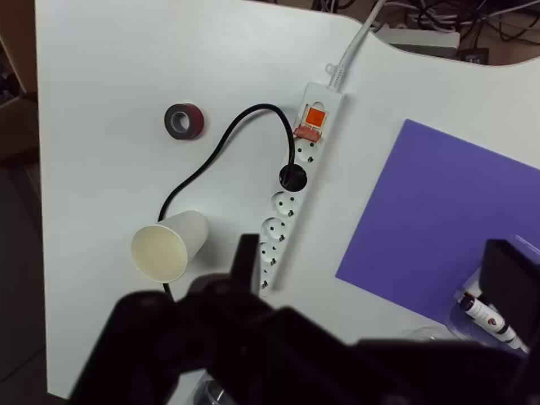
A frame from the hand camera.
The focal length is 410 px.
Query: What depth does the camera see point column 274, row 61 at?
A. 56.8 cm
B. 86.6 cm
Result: A. 56.8 cm
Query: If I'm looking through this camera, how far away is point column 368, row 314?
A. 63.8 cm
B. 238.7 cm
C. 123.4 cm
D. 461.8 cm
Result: A. 63.8 cm
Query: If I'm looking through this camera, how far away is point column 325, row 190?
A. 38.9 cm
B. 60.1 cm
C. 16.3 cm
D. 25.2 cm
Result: B. 60.1 cm
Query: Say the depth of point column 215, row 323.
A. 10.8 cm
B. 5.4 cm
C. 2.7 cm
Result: A. 10.8 cm
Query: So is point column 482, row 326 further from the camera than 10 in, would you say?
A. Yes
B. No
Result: A. Yes
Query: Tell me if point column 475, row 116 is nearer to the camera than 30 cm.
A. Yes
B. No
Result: B. No
